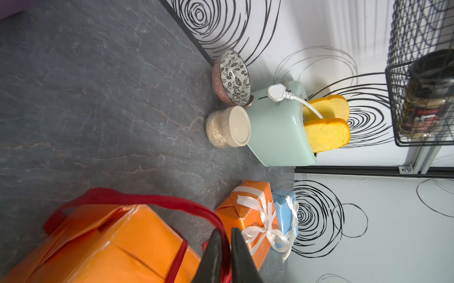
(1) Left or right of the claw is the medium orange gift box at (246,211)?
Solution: right
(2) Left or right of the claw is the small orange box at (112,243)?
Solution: left
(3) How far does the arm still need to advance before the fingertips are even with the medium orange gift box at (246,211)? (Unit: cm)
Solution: 16.4 cm
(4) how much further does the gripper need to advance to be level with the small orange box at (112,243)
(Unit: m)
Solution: 0.013 m
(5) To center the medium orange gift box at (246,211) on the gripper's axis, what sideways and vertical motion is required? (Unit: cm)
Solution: right 4.3 cm, down 17.2 cm
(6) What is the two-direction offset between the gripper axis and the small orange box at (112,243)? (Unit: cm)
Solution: left 8.5 cm, down 3.0 cm
